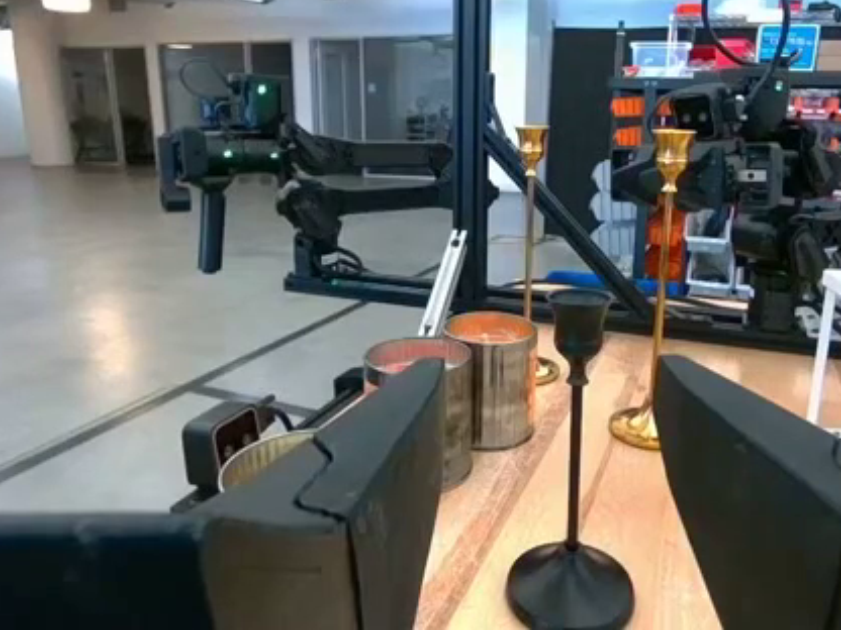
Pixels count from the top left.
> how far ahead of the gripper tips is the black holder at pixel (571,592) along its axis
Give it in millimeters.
165 millimeters
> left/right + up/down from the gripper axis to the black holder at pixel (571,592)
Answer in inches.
right 1.3 inches and down 8.7 inches
